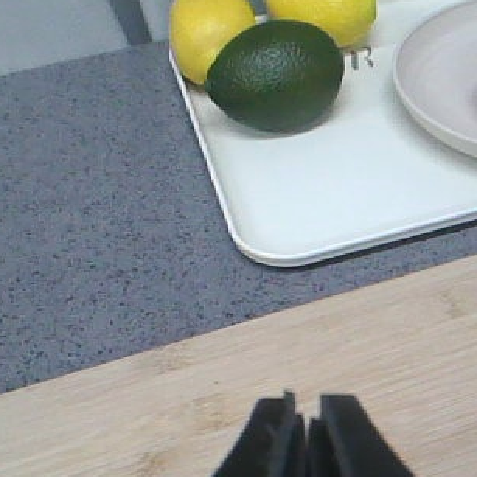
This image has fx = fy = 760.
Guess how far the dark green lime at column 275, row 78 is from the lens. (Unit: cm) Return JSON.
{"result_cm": 45.5}
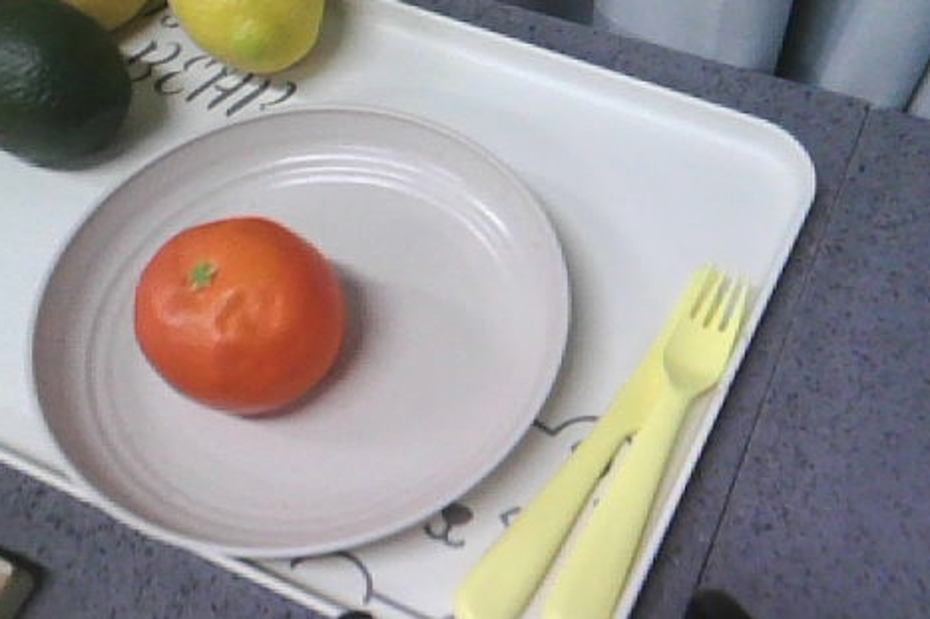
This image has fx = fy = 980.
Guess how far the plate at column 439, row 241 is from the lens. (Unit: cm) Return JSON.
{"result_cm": 40.6}
